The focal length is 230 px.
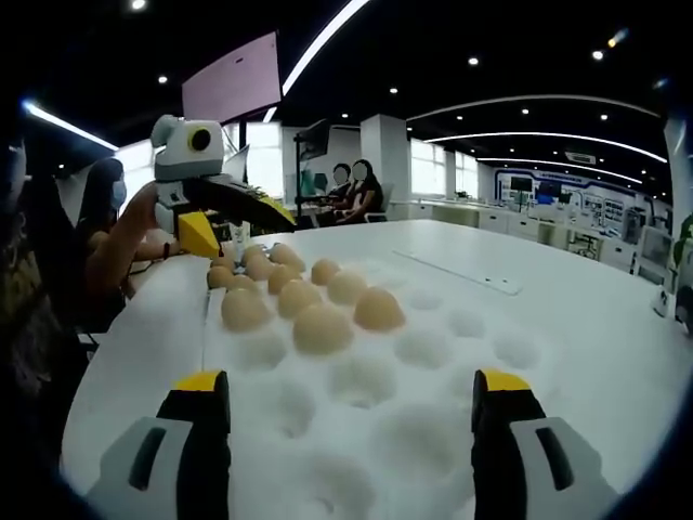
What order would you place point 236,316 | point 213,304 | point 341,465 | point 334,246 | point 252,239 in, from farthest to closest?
point 252,239 → point 334,246 → point 213,304 → point 236,316 → point 341,465

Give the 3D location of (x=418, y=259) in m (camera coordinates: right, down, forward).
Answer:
(0.143, -0.021, 0.464)

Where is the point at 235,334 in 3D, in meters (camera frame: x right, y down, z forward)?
(-0.094, 0.053, 0.166)

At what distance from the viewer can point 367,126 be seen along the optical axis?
4.121 m

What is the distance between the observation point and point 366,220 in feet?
7.527

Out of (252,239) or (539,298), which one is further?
(252,239)

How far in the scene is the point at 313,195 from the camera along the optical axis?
1937 mm

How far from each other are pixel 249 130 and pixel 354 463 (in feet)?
17.458

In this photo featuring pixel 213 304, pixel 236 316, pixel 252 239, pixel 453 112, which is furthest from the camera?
pixel 453 112

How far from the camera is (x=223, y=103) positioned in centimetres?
68.1

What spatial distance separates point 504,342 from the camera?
0.145m

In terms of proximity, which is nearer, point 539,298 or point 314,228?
point 539,298

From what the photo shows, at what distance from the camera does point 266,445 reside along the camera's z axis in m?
0.079

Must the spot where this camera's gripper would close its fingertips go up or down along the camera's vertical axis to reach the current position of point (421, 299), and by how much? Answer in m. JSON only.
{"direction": "up", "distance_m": 0.024}

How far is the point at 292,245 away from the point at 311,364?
51.2 cm

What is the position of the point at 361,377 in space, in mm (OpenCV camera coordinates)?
(7, 66, 129)

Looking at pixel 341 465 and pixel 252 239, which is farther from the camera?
pixel 252 239

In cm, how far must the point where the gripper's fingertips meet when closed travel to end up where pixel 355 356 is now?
2.2

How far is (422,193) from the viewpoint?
5709mm

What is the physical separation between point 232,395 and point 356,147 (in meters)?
5.738

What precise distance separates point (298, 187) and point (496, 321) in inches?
77.44

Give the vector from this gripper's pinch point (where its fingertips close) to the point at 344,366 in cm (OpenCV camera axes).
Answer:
(-1.5, 0.8, 1.1)

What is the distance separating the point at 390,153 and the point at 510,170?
4699 mm

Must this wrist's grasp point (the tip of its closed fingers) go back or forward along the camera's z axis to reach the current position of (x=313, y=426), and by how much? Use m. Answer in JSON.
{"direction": "back", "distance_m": 0.034}

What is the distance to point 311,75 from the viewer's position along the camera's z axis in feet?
8.259

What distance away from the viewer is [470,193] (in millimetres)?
6018

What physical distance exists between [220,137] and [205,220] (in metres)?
0.122
